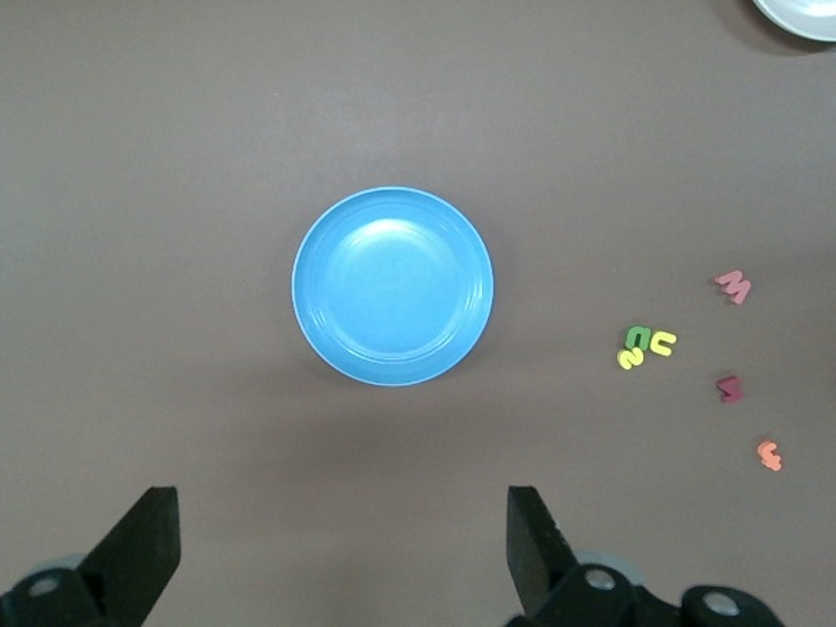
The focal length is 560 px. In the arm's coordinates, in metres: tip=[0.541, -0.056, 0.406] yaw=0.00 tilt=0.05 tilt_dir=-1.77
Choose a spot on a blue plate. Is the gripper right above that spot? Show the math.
Blue plate: at (393, 275)
Going straight down, the gripper lands at: (374, 296)
Error right in the picture: about 0.020 m
Error up in the picture: about 0.021 m
Picture right, in the arm's axes = (cos(yaw), sin(yaw)) = (cos(0.00), sin(0.00)) = (1.000, 0.000)
Picture up, in the arm's axes = (-sin(yaw), cos(yaw)) = (0.000, 1.000)
Move = error right * picture right + error up * picture up = 0.020 * (1.000, 0.000) + 0.021 * (0.000, 1.000) = (0.020, 0.021) m
Goal = tip + move = (0.541, -0.056) + (0.020, 0.021) = (0.561, -0.035) m
Distance to move = sqrt(0.020^2 + 0.021^2) = 0.029 m
Lined up (within 0.02 m)? 0.029 >= 0.02, so no
